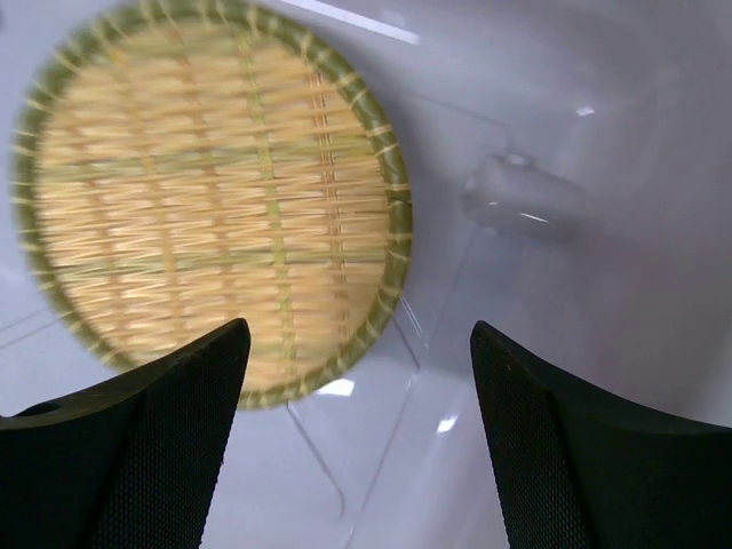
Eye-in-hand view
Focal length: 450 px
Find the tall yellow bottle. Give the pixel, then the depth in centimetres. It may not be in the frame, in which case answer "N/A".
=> N/A
